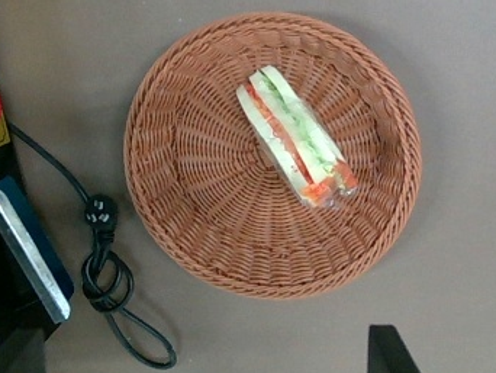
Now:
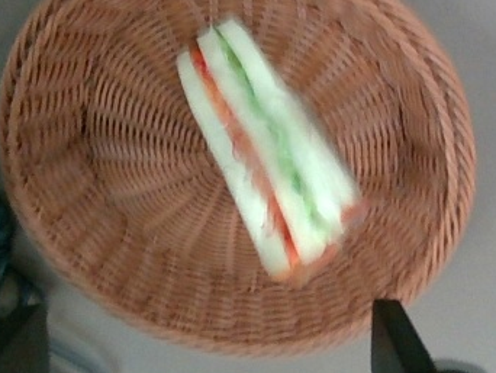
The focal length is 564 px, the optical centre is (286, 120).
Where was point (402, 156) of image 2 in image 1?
[378, 151]
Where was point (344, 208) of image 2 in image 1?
[338, 159]
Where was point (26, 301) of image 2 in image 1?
[121, 277]
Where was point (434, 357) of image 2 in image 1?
[417, 315]
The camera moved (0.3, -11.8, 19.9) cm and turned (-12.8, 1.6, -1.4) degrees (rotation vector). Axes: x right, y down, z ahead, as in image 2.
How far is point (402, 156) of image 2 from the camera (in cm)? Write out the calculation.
Same point in image 1: (378, 151)
Lens distortion: small
Corrected for the turn = (378, 151) rotated by (12.8, -1.6, 1.4) degrees = (364, 26)
Disparity in y = 26 − 156 = -130 px
Pixels from centre = 26 − 120 = -94 px
Depth = (focal length × move down − pixels from centre × move ahead) / disparity = (564 × (-11.8) − (-94) × 19.9) / (-130) = (-6655.2 − (-1870.6)) / (-130) = -4784.6 / (-130) = 36.8 cm
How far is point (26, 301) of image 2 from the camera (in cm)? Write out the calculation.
Same point in image 1: (121, 277)
Lens distortion: small
Corrected for the turn = (121, 277) rotated by (12.8, -1.6, 1.4) degrees = (108, 144)
Disparity in y = 144 − 301 = -157 px
Pixels from centre = 144 − 120 = 24 px
Depth = (focal length × move down − pixels from centre × move ahead) / disparity = (564 × (-11.8) − 24 × 19.9) / (-157) = (-6655.2 − 477.6) / (-157) = -7132.8 / (-157) = 45.4 cm
